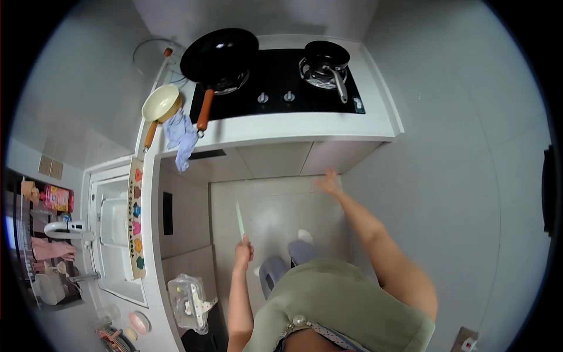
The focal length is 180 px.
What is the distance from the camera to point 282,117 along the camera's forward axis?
63.0cm

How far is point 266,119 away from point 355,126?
0.34 metres

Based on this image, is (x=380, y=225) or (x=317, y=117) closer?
(x=380, y=225)

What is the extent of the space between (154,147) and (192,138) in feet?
0.67

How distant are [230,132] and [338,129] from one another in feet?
1.31

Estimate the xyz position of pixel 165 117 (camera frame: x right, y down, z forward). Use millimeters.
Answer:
(-461, -287, 573)

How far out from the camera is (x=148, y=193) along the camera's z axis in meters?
0.56

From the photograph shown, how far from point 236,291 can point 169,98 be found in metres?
0.80

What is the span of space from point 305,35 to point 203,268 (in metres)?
1.40

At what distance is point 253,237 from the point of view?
1220mm

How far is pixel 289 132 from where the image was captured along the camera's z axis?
62.3 centimetres

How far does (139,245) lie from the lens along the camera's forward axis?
1.669 feet

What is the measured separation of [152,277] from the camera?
0.50 metres

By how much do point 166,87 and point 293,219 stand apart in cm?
113.0

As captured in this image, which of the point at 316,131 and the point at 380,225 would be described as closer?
the point at 380,225

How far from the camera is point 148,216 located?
1.783ft

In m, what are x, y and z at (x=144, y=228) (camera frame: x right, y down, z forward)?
(-0.529, 0.152, 0.537)

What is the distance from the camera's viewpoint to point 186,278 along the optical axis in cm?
59.7

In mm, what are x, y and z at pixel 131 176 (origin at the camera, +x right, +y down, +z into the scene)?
(-565, -49, 507)

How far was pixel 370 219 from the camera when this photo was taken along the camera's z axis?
435mm
